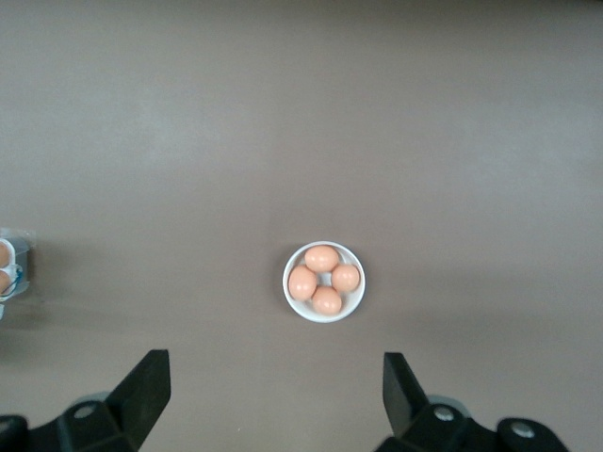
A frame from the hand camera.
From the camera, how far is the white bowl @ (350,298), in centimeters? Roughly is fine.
54 centimeters

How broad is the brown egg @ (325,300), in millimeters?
42 millimeters

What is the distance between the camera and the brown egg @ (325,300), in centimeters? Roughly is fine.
53 centimeters

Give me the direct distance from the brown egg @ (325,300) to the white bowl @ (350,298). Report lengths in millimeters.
41 millimeters

